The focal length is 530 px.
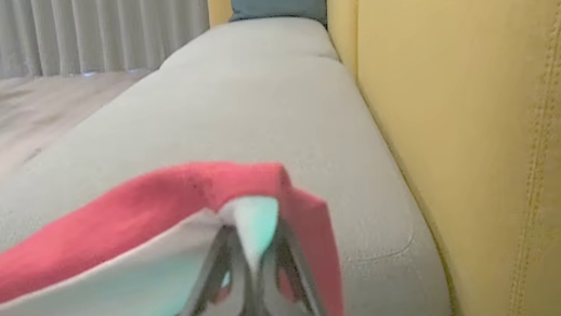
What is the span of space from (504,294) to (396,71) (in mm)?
469

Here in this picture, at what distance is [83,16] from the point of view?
11.818 ft

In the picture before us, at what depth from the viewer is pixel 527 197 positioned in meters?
0.43

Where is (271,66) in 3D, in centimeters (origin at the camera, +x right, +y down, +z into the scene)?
(-2.3, -21.1, 125.9)

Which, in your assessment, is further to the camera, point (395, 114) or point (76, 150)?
point (395, 114)

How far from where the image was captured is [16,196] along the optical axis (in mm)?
610

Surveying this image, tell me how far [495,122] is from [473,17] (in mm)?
112

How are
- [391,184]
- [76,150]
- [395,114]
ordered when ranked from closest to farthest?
[391,184] < [76,150] < [395,114]

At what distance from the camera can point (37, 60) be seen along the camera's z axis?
3697mm

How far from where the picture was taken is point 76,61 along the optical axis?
12.123 ft

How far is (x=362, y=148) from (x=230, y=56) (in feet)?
2.69

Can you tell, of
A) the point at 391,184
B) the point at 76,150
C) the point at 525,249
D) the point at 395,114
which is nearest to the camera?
the point at 525,249

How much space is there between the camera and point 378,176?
0.65 m

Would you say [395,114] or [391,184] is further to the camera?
[395,114]

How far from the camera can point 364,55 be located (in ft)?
4.14

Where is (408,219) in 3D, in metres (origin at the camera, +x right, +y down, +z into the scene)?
(0.133, 0.064, 0.560)

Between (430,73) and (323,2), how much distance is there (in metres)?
2.06

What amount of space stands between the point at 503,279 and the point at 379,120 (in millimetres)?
576

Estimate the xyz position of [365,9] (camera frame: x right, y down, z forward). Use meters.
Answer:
(0.200, -0.352, 1.310)

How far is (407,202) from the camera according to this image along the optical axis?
59.7 centimetres

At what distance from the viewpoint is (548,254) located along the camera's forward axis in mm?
432

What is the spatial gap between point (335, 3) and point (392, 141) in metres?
1.35

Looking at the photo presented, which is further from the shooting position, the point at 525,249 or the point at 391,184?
the point at 391,184
